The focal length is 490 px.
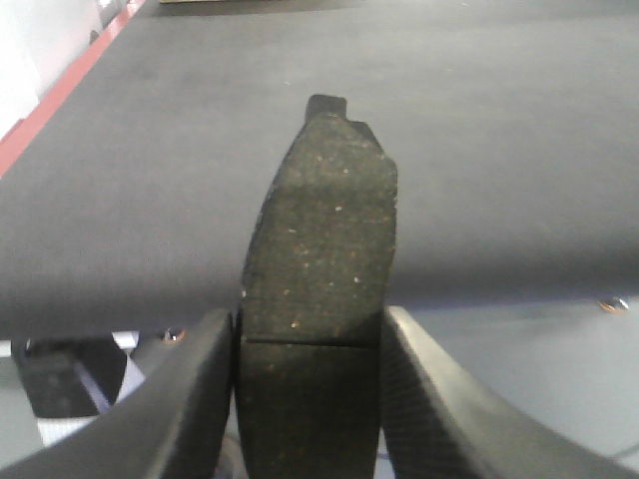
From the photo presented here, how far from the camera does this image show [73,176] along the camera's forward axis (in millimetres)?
641

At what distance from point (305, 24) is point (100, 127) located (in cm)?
54.7

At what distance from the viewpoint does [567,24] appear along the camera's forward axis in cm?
99.9

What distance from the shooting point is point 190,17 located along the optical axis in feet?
3.879

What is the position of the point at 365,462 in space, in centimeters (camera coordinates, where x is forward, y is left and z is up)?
(11.6, -1.3, -5.7)

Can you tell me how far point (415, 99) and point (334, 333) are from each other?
0.695m

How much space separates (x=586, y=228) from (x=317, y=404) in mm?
484

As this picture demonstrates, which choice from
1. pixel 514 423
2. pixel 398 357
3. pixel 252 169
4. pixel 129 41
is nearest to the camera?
pixel 514 423

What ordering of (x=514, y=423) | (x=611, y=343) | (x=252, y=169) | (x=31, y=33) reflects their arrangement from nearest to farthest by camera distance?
(x=514, y=423) → (x=252, y=169) → (x=31, y=33) → (x=611, y=343)

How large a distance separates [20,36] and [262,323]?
92.5cm

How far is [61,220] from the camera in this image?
1.856 feet

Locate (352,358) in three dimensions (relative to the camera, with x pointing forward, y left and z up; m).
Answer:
(0.113, -0.010, -0.032)

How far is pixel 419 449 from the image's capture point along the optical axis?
83mm

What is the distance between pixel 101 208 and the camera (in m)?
0.578

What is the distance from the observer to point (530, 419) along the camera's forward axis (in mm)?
75

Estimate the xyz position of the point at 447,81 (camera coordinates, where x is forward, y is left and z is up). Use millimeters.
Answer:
(803, -227, 223)

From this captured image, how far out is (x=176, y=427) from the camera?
0.232 feet

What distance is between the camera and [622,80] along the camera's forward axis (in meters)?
0.771

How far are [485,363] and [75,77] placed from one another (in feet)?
4.099

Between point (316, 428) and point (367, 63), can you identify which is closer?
point (316, 428)

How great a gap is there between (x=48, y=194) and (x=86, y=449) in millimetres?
619

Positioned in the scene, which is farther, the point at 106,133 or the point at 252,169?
the point at 106,133

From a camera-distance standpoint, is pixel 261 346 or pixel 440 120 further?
pixel 440 120
